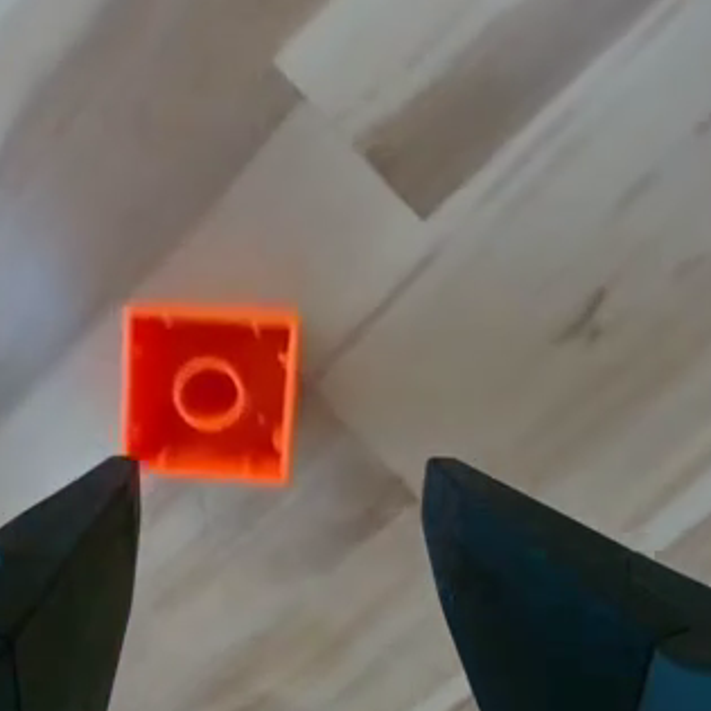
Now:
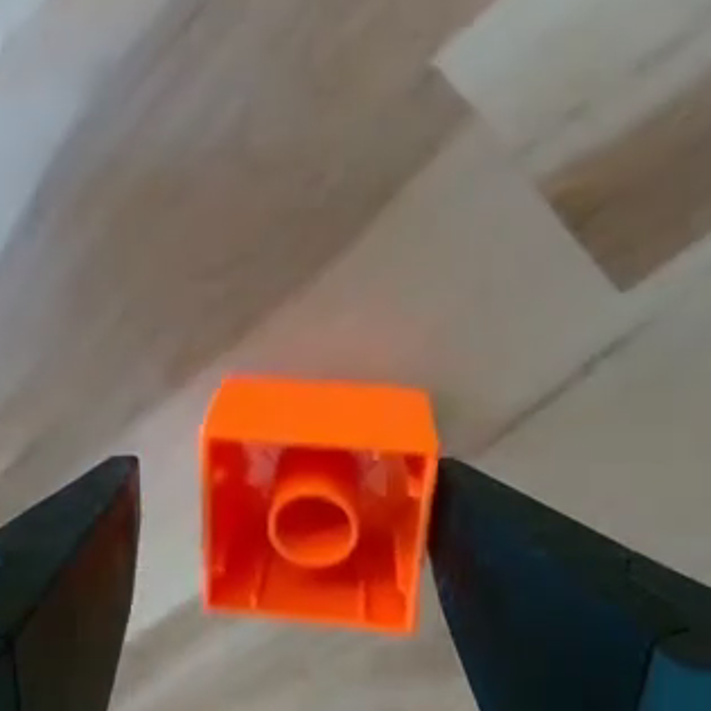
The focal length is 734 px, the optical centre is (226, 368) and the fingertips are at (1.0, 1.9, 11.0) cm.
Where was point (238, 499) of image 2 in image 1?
[151, 372]
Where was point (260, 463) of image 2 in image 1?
[169, 340]
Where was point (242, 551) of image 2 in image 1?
[155, 417]
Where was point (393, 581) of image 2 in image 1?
[270, 439]
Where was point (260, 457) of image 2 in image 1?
[169, 334]
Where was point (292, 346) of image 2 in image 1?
[183, 278]
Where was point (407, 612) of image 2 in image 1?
[282, 464]
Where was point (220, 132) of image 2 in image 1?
[123, 118]
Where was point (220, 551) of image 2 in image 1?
[137, 416]
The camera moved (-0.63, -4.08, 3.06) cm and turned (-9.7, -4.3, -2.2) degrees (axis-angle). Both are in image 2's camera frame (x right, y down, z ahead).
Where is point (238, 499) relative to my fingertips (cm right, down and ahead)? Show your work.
In image 1: (151, 372)
Lens distortion: small
Corrected for the turn = (151, 372) rotated by (9.7, 4.3, 2.2) degrees = (208, 245)
Disparity in y = 245 - 499 = -254 px
Pixels from centre = 245 - 368 = -123 px
Depth = (focal length * move down - pixels from centre * move ahead) / disparity = (734 * (-4.08) - (-123) * 3.06) / (-254) = (-2994.72 - (-376.38)) / (-254) = -2618.34 / (-254) = 10.3 cm
Right of the camera = (x - centre x) * depth / focal length = (238 - 226) * 10.3 / 734 = 0.2 cm
Down from the camera = (y - centre y) * depth / focal length = (499 - 368) * 10.3 / 734 = 1.8 cm
Offset = (right, down, depth) - fingertips = (0.2, 1.8, 10.3) - (1.0, 1.9, 11.0) = (-0.8, -0.1, -0.7) cm
Between the fingers? yes
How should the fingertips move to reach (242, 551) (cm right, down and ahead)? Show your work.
In image 1: (155, 417)
Lens distortion: small
Corrected for the turn = (155, 417) rotated by (9.7, 4.3, 2.2) degrees = (211, 291)
Disparity in y = 291 - 551 = -260 px
Pixels from centre = 291 - 368 = -77 px
Depth = (focal length * move down - pixels from centre * move ahead) / disparity = (734 * (-4.08) - (-77) * 3.06) / (-260) = (-2994.72 - (-235.62)) / (-260) = -2759.1 / (-260) = 10.6 cm
Right of the camera = (x - centre x) * depth / focal length = (242 - 226) * 10.6 / 734 = 0.2 cm
Down from the camera = (y - centre y) * depth / focal length = (551 - 368) * 10.6 / 734 = 2.6 cm
Offset = (right, down, depth) - fingertips = (0.2, 2.6, 10.6) - (1.0, 1.9, 11.0) = (-0.8, 0.7, -0.4) cm
Between the fingers? yes
